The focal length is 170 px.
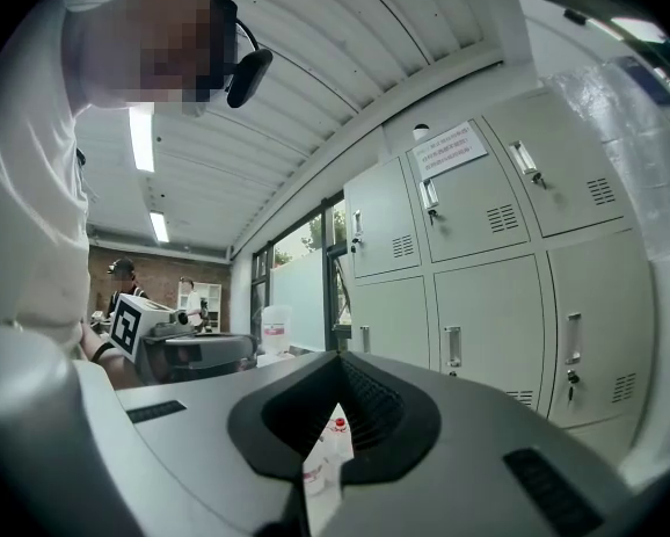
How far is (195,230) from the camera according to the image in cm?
313.1

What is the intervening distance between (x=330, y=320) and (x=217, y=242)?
380.9 centimetres

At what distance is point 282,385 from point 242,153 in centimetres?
225.6

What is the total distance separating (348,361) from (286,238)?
3.092m

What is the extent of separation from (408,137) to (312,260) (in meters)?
1.734

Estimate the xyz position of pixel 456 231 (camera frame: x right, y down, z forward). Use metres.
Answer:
(0.326, -0.099, 0.408)

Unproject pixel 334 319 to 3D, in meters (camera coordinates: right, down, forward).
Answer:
(-0.008, 0.546, 1.833)

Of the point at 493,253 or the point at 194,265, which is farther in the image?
the point at 194,265

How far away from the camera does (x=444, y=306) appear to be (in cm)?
41.2

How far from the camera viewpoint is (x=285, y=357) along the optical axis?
1.515 meters

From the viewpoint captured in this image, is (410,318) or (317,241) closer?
(410,318)

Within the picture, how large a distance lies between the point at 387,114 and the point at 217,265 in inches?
190.39

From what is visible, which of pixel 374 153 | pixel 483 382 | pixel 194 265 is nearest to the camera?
pixel 483 382

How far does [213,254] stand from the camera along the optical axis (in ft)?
13.329

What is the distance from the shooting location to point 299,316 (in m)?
2.386

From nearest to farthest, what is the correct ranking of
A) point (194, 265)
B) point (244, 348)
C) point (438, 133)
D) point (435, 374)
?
point (435, 374) < point (244, 348) < point (438, 133) < point (194, 265)

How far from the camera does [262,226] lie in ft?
9.829

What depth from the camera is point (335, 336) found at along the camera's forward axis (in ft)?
5.790

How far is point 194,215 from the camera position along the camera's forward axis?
8.509 ft

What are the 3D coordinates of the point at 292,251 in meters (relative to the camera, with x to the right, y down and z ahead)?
(-0.692, -0.282, 2.804)

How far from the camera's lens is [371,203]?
0.640m

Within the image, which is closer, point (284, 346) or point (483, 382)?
point (483, 382)

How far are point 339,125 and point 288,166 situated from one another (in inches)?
31.32
